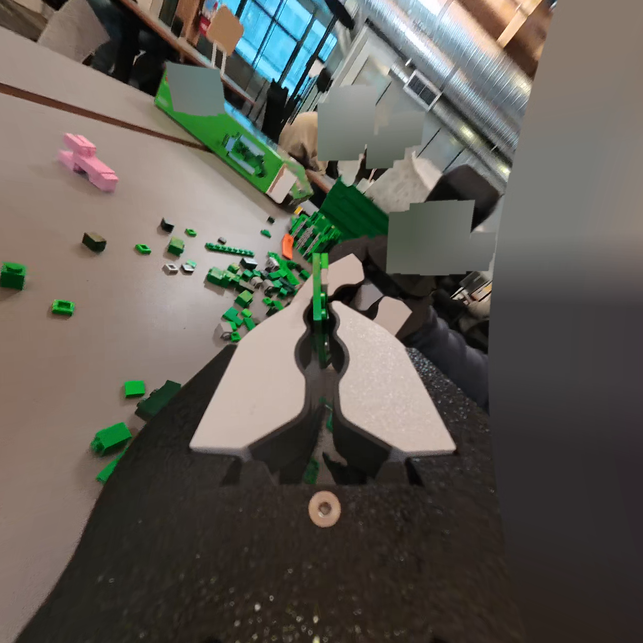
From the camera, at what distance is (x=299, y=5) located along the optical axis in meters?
4.32

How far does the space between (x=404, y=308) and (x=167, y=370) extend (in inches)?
6.97

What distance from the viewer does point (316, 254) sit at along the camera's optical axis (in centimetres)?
12.1

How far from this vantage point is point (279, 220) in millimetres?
516

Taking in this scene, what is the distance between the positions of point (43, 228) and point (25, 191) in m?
0.04

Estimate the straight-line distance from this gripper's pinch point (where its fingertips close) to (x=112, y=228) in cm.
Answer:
18.6

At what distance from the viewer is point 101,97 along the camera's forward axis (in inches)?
15.07

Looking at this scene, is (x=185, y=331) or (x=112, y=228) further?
(x=112, y=228)

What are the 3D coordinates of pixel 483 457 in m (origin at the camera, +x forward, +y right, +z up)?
(0.062, 0.037, -0.031)

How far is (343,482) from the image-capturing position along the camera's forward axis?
0.18 meters

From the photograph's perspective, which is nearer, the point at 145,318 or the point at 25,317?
the point at 25,317

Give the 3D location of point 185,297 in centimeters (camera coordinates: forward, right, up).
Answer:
(20.8, -10.5, 1.9)

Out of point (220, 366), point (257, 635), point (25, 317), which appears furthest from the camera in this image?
point (25, 317)

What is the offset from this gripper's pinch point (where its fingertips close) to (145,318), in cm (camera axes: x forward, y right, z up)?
(2.7, -11.2, -0.7)

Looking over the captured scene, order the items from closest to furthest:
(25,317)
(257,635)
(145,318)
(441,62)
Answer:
(257,635), (25,317), (145,318), (441,62)

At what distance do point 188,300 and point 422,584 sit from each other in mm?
210

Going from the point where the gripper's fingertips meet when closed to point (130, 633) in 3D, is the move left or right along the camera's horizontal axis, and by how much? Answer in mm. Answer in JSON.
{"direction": "left", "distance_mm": 26}

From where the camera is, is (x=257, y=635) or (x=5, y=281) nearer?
(x=257, y=635)

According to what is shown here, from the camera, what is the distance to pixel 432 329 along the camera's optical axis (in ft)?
1.08

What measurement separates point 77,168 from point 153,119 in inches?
12.88

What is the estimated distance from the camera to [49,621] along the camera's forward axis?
0.04 metres

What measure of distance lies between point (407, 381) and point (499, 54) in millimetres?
5292

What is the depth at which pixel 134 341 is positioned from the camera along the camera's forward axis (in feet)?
0.51

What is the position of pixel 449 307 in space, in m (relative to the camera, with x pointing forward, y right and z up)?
(2.779, 1.316, 0.143)

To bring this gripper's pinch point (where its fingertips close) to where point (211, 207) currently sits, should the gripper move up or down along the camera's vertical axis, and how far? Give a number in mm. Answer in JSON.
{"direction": "up", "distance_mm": 142}

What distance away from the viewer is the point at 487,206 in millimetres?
182

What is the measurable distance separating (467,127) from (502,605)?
648.4cm
